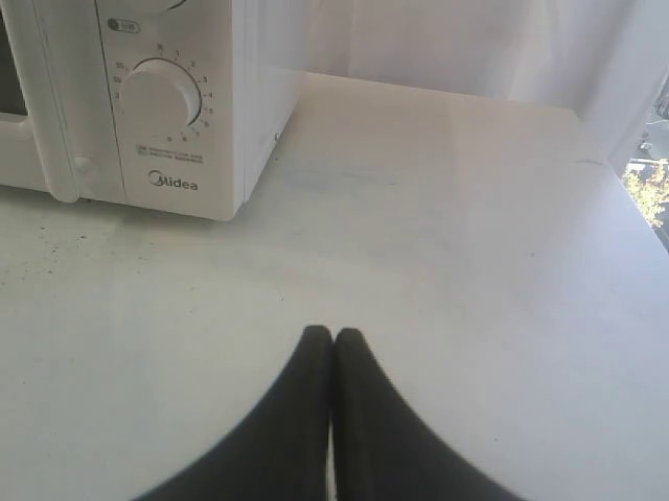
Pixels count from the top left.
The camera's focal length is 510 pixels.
Q1. Say the depth of the spot at pixel (370, 384). No need to be exact.
A1. around 90 mm

Q2. Depth of the spot at pixel (369, 470) from the viewer? No need to be exact.
A2. around 65 mm

Q3. From this vantage point, how far off is the spot at pixel (452, 104)? No need to be exact.
A3. around 664 mm

